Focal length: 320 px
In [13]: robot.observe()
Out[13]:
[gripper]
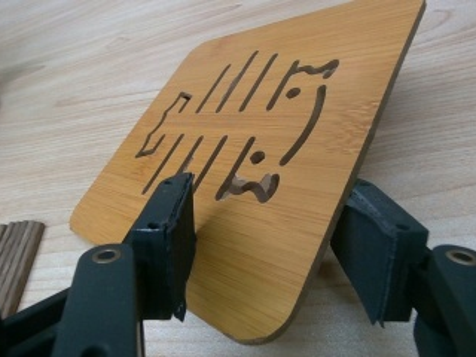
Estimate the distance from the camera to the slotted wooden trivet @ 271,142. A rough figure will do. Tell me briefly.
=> The camera is 10 cm from the slotted wooden trivet @ 271,142.
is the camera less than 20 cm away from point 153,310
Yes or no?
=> yes
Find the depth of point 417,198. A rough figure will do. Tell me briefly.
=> Maybe 12 cm.
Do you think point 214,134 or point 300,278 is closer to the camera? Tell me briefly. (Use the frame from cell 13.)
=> Point 300,278 is closest.
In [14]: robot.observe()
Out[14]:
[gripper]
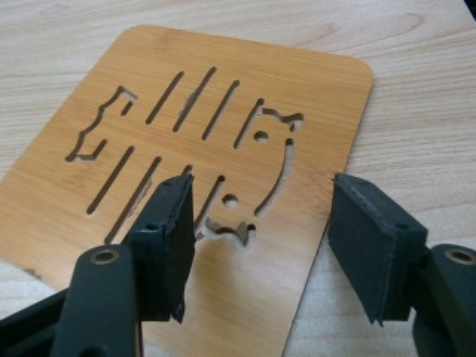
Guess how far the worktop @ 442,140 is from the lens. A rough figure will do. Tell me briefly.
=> The camera is 12 cm from the worktop @ 442,140.
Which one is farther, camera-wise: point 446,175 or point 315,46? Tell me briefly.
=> The more distant is point 315,46.
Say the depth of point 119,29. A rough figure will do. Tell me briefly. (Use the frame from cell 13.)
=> It's roughly 27 cm from the lens.
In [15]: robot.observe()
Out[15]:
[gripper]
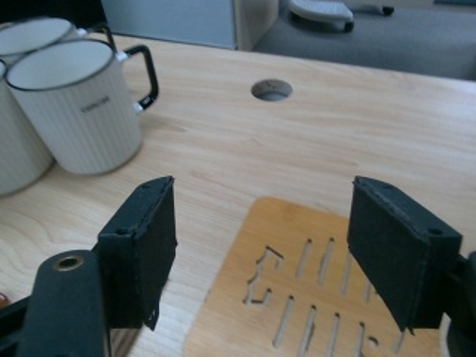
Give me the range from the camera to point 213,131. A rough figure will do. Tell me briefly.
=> I'd say 34 cm.
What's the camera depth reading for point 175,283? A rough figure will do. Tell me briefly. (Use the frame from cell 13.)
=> I'd say 7 cm.
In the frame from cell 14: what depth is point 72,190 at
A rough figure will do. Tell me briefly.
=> It's roughly 14 cm from the lens.
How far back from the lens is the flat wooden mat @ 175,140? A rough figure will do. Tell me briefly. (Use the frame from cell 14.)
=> 14 cm, roughly.
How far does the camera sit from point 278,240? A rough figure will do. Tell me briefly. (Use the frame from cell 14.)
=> It's 11 cm away.
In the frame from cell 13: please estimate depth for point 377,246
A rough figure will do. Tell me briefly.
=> Depth: 7 cm.
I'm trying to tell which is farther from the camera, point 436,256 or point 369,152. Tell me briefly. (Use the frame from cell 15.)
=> Point 369,152 is the more distant one.
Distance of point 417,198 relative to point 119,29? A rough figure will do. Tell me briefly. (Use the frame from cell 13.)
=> Straight line: 26 cm.
